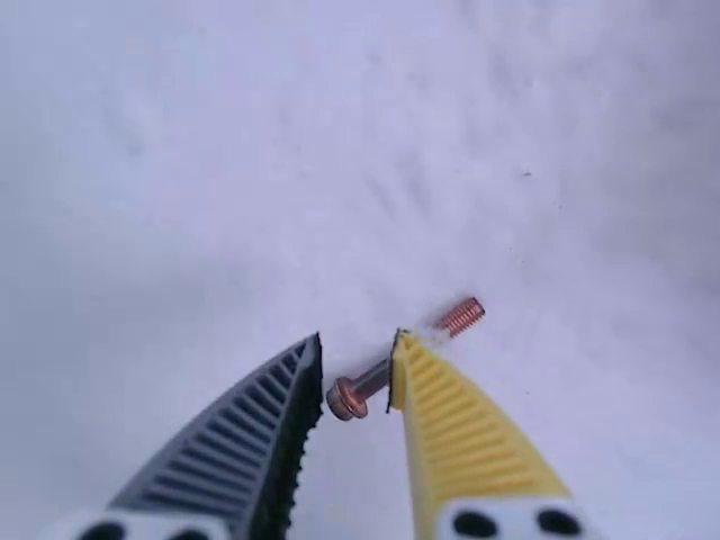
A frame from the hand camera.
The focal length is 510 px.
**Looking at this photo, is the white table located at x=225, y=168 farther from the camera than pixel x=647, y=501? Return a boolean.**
False

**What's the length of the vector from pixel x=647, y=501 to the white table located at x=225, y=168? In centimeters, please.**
23.6 cm

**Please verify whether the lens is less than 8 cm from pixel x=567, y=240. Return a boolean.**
False

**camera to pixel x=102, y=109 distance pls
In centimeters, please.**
18.7 cm

